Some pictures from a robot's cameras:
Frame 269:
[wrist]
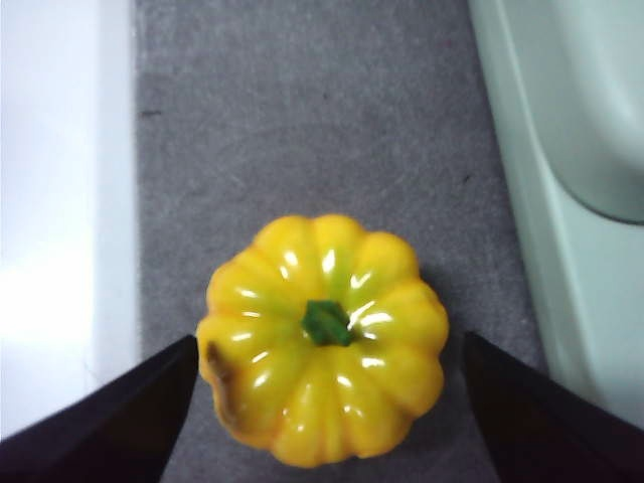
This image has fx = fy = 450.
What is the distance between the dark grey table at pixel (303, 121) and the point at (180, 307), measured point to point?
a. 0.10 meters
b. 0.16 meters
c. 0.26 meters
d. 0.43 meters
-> a.
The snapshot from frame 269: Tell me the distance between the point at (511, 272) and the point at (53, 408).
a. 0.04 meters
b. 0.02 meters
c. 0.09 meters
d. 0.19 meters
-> d.
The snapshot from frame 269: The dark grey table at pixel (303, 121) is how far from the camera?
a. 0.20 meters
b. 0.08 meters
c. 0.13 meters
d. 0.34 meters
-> a.
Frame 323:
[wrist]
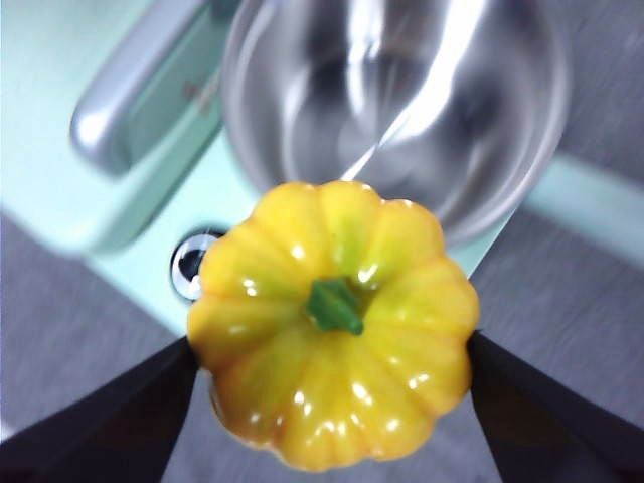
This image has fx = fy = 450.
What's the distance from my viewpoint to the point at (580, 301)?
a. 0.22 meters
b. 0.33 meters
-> b.
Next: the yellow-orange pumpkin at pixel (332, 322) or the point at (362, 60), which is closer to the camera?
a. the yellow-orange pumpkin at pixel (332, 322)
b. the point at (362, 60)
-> a.
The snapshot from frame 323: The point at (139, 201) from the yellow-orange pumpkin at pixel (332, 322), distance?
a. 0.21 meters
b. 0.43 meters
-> a.
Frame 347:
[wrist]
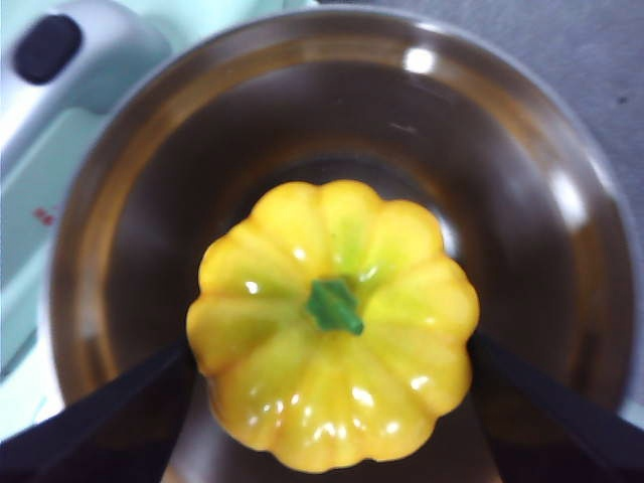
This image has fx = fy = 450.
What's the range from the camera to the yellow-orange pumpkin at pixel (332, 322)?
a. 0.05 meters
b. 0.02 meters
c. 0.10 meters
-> c.
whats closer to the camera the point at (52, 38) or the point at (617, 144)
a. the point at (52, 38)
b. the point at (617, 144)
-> a.
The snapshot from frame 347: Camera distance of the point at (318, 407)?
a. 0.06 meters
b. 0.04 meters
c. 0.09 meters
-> c.
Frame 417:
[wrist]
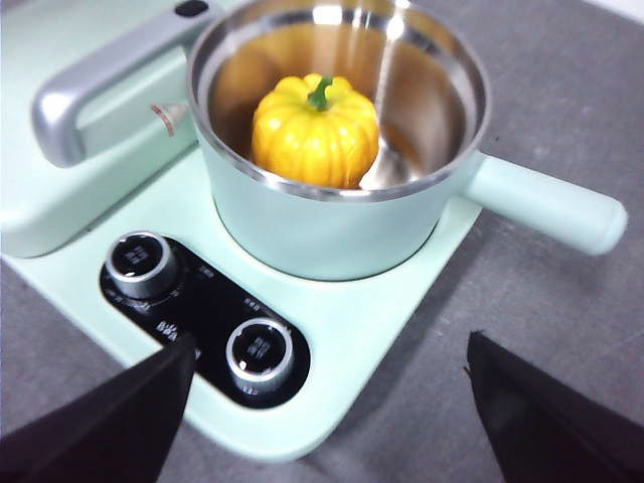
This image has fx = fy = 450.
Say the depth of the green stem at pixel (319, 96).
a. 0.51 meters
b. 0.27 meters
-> b.
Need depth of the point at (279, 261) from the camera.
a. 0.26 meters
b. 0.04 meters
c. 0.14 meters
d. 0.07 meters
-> a.
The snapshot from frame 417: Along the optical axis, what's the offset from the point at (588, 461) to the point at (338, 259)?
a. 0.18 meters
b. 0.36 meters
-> a.
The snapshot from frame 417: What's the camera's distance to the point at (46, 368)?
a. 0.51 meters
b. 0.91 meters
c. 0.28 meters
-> c.
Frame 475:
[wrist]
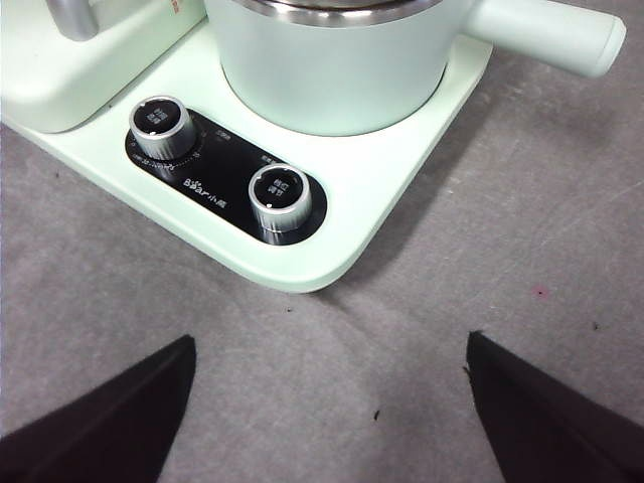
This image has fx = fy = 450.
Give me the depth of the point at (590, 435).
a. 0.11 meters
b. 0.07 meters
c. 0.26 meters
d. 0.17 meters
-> b.
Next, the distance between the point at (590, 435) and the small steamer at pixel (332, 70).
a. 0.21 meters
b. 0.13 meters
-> a.
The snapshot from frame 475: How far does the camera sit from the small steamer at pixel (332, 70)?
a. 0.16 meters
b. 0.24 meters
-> b.
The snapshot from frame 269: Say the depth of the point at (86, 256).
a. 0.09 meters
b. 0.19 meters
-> b.
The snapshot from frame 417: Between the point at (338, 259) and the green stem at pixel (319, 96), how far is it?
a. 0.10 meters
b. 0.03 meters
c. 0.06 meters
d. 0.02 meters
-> a.
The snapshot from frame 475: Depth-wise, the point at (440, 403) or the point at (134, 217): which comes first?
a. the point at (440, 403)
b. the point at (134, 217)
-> a.
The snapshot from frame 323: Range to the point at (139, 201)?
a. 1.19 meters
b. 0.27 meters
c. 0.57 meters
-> b.
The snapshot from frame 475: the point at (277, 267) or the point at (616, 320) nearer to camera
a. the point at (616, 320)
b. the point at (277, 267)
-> b.
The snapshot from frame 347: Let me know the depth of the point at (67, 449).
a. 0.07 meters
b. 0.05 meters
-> a.
